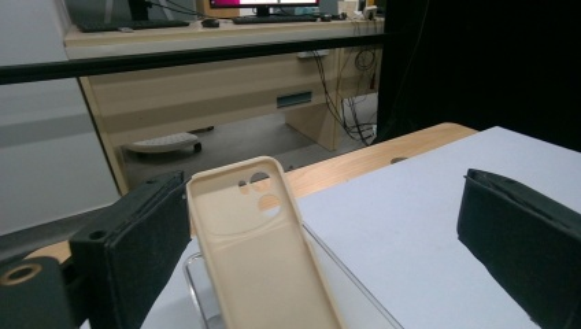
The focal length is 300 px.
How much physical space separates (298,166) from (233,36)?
76.2 cm

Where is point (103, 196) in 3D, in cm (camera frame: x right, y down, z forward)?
(-80.6, 13.8, 126.7)

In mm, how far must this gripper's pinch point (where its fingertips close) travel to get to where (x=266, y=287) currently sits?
139

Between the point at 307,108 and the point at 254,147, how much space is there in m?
0.41

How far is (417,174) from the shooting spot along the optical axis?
1.475 ft

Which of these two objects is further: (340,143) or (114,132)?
(340,143)

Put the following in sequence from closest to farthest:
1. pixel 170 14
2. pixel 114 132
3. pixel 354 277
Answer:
pixel 354 277 → pixel 114 132 → pixel 170 14

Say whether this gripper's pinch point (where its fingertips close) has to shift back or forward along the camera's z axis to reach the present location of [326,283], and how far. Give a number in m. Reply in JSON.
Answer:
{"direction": "forward", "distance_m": 0.114}

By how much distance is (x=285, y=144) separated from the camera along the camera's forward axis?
6.293 feet

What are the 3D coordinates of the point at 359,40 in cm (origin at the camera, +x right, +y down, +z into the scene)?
(28.1, -51.0, 121.7)

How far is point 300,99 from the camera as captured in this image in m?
1.58

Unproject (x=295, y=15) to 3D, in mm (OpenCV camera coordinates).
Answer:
(22, -828, 1647)

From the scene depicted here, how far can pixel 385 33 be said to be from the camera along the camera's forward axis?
127.7 cm

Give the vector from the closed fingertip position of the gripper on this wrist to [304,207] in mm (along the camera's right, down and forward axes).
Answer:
(8, 48, 270)

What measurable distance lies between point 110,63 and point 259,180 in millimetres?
809

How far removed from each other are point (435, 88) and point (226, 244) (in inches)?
60.00

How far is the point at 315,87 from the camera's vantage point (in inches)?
62.44

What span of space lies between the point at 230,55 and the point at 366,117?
1.09 m

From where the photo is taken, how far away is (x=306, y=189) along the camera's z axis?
453 millimetres

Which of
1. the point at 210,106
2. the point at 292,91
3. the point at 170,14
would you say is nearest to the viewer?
the point at 210,106

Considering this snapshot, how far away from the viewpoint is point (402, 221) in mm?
359

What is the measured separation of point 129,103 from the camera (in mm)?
1179

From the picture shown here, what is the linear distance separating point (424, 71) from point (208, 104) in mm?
1022

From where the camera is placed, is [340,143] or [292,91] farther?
[340,143]

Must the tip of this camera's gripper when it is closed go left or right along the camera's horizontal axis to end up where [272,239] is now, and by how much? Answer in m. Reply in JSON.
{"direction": "left", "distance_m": 0.025}

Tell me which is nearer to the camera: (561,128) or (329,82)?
(561,128)

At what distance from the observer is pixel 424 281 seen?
28.3cm
